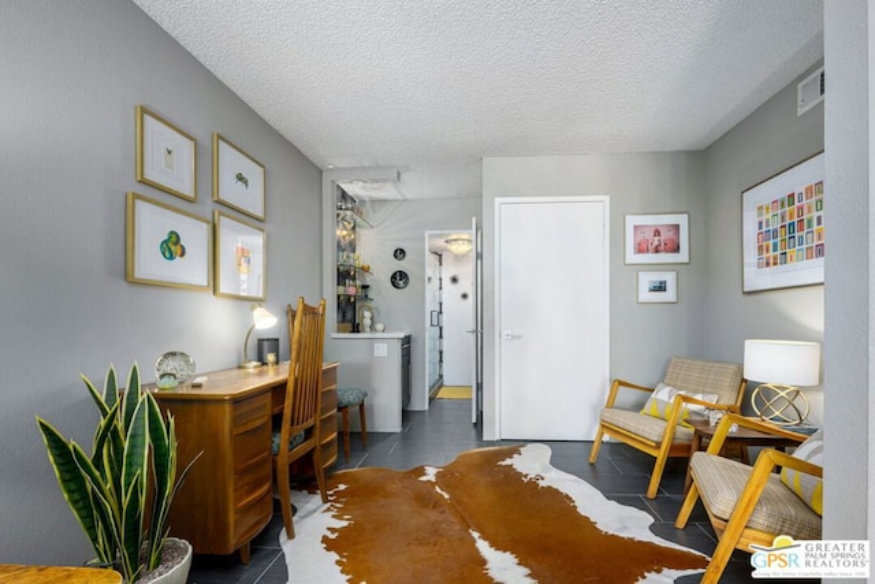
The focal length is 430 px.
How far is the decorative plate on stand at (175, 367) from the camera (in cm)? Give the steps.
Edge pixels: (154, 369), (195, 369)
True size ≈ 18.2 cm
Size in the image = 195 - 154 = 41 px
Depth = focal length * true size / size in the image = 430 * 18.2 / 41 = 190.9 cm
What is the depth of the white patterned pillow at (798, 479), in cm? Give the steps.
Edge pixels: (819, 429), (818, 515)
True size ≈ 32.6 cm
Size in the image = sqrt((819 - 818)^2 + (515 - 429)^2) = 86 px
Depth = focal length * true size / size in the image = 430 * 32.6 / 86 = 163.0 cm
